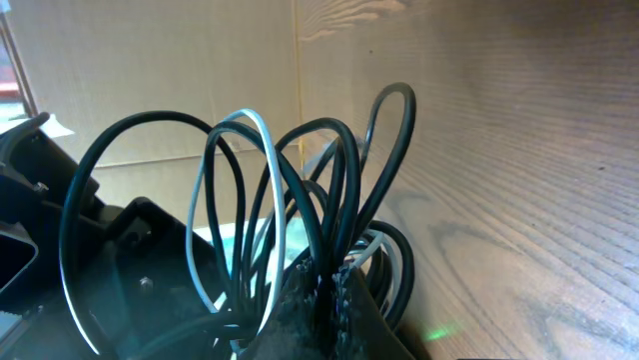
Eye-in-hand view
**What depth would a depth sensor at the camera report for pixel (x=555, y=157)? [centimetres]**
18.8

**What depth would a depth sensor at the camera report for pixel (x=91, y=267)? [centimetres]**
15.4

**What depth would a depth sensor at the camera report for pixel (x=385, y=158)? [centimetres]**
40.4

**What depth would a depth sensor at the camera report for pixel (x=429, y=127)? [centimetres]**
30.6

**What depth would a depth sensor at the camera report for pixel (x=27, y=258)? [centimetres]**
13.7

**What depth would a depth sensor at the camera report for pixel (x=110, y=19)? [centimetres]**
68.0

